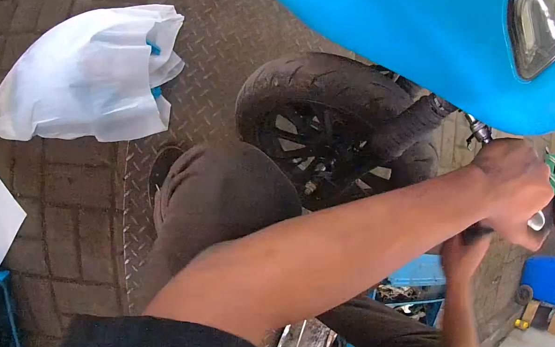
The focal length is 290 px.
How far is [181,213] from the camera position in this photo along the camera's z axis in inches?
9.44

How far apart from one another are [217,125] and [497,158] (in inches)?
23.73

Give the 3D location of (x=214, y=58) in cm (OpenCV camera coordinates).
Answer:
(-16.2, -28.2, 66.3)

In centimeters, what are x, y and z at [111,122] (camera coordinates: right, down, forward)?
(-33.1, -9.7, 49.5)

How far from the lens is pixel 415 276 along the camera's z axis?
31.79 inches

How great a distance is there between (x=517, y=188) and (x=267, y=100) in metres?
0.412

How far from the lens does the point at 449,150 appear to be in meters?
0.497

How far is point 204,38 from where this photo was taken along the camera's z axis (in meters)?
0.637

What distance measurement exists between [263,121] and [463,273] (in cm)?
45.4

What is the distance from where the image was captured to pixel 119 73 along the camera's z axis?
428 millimetres

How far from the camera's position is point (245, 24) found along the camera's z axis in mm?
676

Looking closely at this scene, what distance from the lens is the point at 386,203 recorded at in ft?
0.676

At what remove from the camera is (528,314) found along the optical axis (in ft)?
4.526

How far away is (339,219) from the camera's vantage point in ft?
0.641

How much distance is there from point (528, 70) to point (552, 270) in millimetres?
2425

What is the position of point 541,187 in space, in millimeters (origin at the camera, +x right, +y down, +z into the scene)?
(282, 18, 212)
